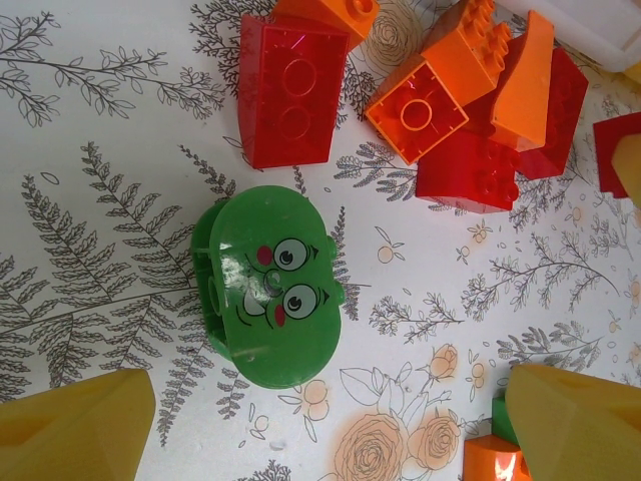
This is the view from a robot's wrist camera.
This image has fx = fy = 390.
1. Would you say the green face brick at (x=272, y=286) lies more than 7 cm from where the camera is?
yes
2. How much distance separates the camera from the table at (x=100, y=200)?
about 12.5 cm
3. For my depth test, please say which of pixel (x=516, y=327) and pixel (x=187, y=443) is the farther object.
pixel (x=516, y=327)
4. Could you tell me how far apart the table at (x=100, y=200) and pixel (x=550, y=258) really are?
about 24.3 cm
